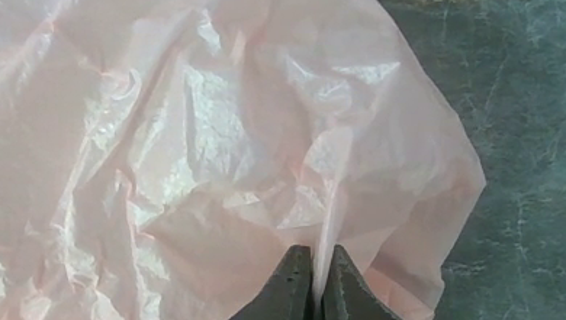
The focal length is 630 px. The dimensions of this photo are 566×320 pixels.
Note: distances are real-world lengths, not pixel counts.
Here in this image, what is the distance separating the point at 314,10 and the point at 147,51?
0.170 ft

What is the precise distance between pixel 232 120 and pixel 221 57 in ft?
0.06

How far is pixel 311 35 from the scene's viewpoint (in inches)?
6.41

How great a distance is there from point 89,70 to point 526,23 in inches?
5.08

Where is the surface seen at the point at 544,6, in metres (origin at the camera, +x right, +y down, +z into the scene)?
(0.070, -0.041, 0.165)

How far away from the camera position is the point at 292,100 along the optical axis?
162 mm

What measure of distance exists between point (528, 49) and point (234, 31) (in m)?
0.08

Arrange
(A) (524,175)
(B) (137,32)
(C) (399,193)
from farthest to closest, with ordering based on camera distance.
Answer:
1. (B) (137,32)
2. (A) (524,175)
3. (C) (399,193)

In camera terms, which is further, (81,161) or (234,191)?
(81,161)

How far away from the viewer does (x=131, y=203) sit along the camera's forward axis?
0.18 m

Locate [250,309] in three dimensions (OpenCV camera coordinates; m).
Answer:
(-0.005, 0.024, 0.100)

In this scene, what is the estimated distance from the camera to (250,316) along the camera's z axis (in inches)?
3.83

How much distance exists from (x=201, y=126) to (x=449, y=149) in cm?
6.5

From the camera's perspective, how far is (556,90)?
16.4 centimetres

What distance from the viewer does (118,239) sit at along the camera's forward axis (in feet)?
0.61

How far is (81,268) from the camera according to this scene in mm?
192

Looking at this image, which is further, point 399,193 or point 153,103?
point 153,103

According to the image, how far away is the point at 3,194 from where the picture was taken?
20.5cm

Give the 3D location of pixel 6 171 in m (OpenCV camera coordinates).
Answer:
(-0.088, 0.004, 0.205)

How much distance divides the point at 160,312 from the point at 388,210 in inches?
2.88

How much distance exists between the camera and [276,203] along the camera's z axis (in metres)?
0.16

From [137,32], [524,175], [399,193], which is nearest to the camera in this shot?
[399,193]
